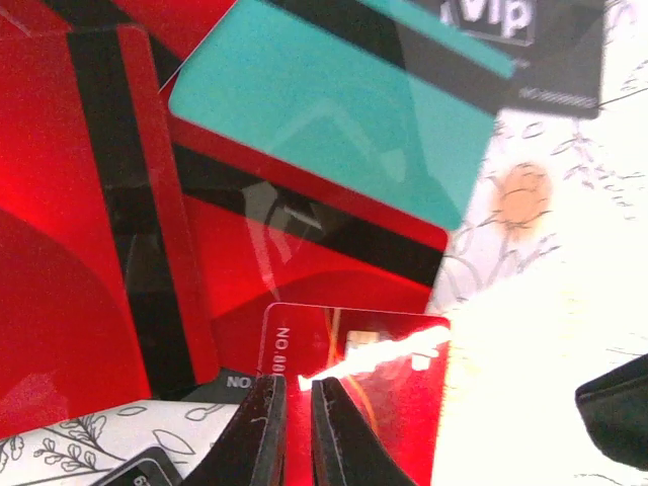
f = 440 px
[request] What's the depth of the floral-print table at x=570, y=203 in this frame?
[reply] 141 mm.
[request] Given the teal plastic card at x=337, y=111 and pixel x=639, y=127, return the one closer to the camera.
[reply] The teal plastic card at x=337, y=111.
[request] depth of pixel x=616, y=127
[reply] 146 mm.
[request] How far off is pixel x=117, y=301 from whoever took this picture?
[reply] 99 mm.
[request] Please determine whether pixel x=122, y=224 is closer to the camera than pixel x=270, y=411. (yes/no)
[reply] No.
